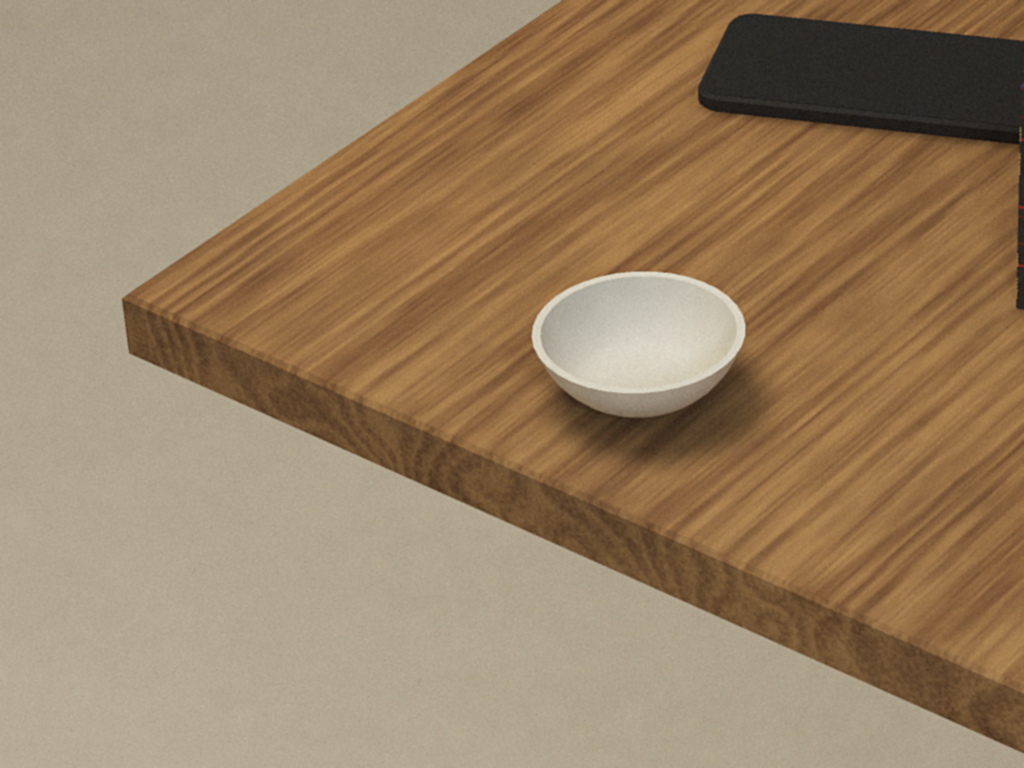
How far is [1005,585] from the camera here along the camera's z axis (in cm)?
138.3

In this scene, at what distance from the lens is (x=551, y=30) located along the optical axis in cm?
170.7

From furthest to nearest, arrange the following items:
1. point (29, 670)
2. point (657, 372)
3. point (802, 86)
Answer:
point (29, 670) → point (802, 86) → point (657, 372)

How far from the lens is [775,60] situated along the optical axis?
5.450ft

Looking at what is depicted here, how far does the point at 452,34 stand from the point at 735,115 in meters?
1.570

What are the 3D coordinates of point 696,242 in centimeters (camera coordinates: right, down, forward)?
(7.2, -5.5, 156.8)

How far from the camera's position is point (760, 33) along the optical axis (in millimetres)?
1680

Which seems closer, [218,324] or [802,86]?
[218,324]

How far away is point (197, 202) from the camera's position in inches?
118.73

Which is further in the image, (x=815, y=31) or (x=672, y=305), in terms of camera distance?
(x=815, y=31)

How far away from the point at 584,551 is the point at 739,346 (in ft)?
0.308

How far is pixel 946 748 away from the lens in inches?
96.91

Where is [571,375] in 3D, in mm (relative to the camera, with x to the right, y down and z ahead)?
(22, -3, 1455)

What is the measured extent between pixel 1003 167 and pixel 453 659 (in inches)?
40.13

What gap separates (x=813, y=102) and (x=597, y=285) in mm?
176

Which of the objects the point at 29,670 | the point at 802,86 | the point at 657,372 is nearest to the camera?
the point at 657,372

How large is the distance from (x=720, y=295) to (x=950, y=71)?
0.685 feet

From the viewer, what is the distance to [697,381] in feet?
4.749

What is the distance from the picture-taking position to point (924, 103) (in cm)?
162.7

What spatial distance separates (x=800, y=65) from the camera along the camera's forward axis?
165.7 cm

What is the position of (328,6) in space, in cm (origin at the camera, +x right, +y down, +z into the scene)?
(-14.8, -30.5, 324.6)

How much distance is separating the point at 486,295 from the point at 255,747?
0.998 m
